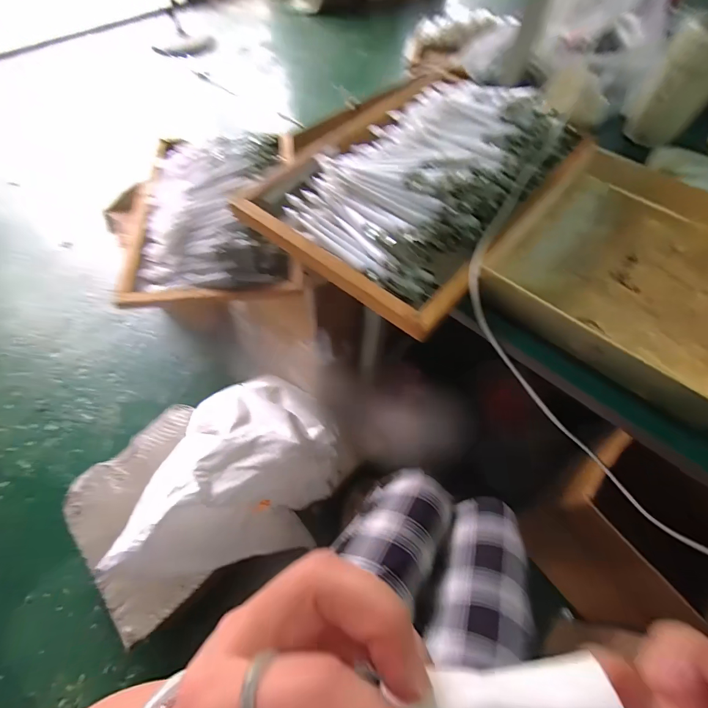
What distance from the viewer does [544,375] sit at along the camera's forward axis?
1.314 feet

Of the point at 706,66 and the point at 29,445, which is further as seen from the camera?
the point at 29,445

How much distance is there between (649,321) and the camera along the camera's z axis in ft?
1.347

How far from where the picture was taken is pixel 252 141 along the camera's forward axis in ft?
2.532

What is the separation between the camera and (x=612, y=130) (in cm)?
65.7

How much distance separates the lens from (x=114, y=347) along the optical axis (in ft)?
4.133

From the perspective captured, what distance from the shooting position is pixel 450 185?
428mm

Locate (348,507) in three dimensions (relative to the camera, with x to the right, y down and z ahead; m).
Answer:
(-0.016, 0.421, 1.020)

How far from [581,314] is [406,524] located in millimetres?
354

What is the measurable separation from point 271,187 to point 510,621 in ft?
2.055

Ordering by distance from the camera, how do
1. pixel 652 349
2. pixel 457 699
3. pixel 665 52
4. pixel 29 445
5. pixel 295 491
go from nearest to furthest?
pixel 457 699
pixel 652 349
pixel 665 52
pixel 295 491
pixel 29 445

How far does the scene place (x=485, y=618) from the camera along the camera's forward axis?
467mm

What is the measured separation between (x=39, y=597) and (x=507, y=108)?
1437 mm

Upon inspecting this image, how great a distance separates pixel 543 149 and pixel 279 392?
78.1cm

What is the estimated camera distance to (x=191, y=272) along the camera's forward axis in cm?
63.8

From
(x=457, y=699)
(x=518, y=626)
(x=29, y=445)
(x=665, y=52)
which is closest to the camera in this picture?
(x=457, y=699)

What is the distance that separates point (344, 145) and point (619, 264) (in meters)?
0.401

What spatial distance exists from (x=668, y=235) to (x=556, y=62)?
0.308m

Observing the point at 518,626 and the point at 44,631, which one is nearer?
the point at 518,626

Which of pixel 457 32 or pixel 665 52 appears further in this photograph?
pixel 457 32

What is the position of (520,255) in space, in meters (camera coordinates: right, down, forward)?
(0.208, -0.122, 0.465)

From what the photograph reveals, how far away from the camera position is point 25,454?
3.595 feet

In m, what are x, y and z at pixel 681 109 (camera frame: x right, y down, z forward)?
(0.470, -0.352, 0.536)
